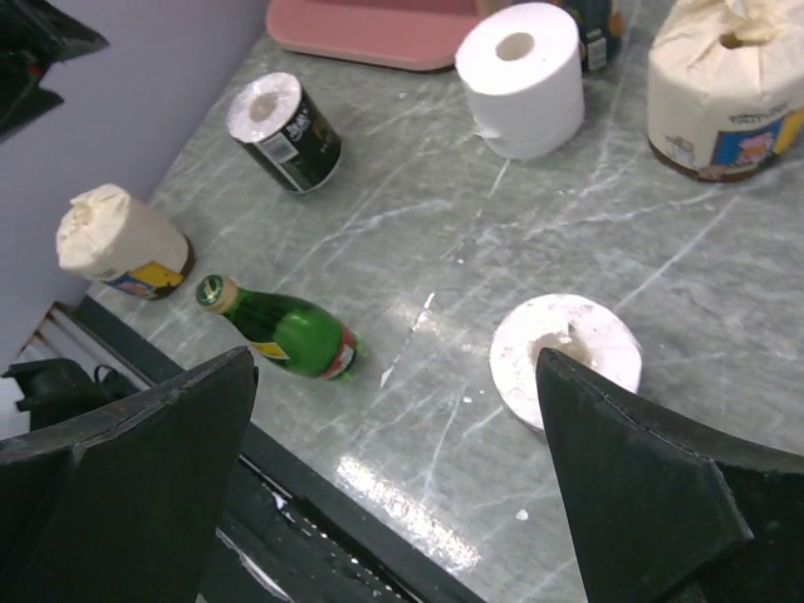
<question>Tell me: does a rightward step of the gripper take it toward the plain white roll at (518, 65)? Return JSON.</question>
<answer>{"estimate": true}</answer>
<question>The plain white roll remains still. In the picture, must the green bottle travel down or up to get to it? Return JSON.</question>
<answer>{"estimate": "up"}</answer>
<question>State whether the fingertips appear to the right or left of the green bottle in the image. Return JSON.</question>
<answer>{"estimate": "right"}</answer>
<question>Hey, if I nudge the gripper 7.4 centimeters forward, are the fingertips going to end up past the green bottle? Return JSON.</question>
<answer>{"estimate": false}</answer>
